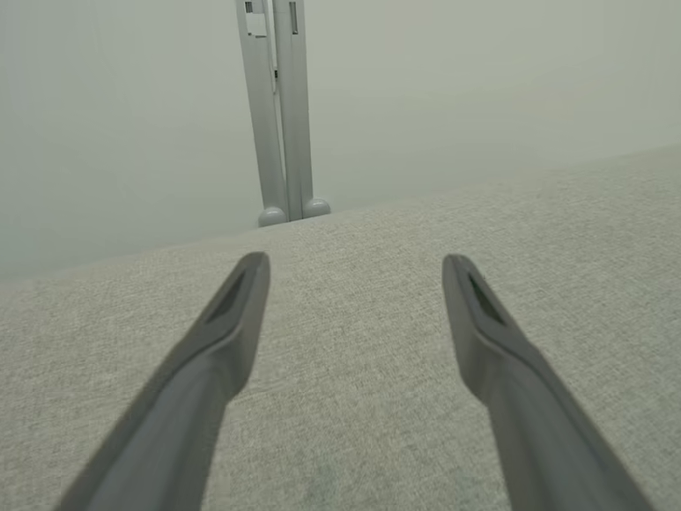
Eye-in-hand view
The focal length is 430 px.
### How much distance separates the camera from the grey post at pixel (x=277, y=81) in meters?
0.537

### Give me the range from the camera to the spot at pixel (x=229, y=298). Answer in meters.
0.090

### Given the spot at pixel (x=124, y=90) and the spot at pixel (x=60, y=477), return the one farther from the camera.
spot at pixel (x=124, y=90)

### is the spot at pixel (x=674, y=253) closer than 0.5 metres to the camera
yes

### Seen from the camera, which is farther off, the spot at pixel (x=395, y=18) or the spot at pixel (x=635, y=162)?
spot at pixel (x=395, y=18)

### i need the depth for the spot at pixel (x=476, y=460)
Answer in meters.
0.151

